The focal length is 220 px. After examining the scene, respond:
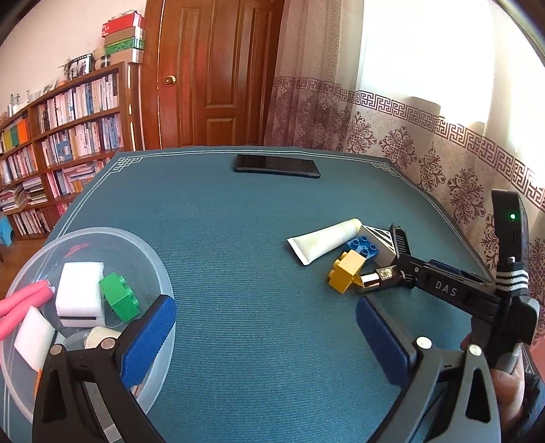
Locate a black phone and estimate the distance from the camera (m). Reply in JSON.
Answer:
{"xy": [277, 166], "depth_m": 0.414}

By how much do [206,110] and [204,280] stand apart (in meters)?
1.220

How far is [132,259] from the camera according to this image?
178 mm

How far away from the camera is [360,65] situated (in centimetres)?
52.5

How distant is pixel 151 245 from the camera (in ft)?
0.751

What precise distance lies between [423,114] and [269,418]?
2.272 ft

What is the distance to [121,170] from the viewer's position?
380 mm

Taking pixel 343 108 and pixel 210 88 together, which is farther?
pixel 210 88

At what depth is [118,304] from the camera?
132mm

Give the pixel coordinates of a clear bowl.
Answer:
(153, 254)

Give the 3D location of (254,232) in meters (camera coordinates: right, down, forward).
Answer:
(-0.022, 0.013, 0.267)

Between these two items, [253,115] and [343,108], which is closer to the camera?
[343,108]

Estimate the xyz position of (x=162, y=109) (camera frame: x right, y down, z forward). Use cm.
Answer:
(-65.0, -68.5, 105.7)

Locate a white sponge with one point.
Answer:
(80, 289)

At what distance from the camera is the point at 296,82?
74.5cm

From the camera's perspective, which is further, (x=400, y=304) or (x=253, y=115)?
(x=253, y=115)

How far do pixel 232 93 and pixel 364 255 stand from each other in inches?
48.67

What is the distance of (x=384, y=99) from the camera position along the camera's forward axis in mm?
493

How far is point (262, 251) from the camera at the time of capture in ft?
0.795

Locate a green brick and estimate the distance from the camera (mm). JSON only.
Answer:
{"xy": [120, 297], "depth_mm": 134}

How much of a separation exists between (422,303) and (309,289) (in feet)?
0.472
